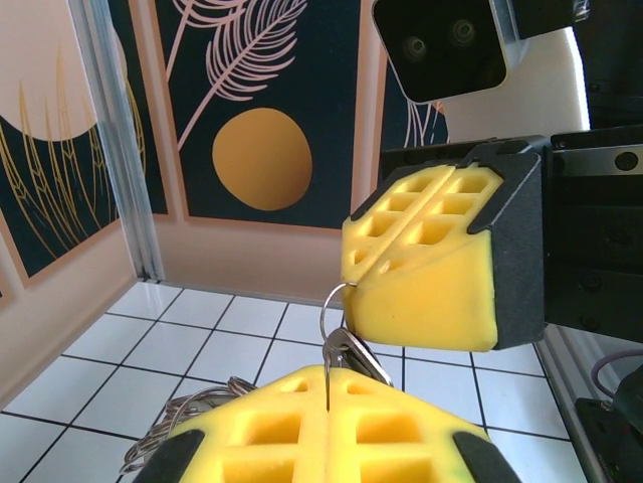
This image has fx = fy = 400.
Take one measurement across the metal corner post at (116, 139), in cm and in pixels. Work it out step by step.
Physical size ≈ 5.6 cm
Endpoints: (101, 143), (134, 135)
Size in pixels = √((134 − 101)² + (143 − 135)²) = 34 px
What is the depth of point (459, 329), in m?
0.104
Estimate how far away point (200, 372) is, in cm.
56.0
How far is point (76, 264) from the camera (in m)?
0.647
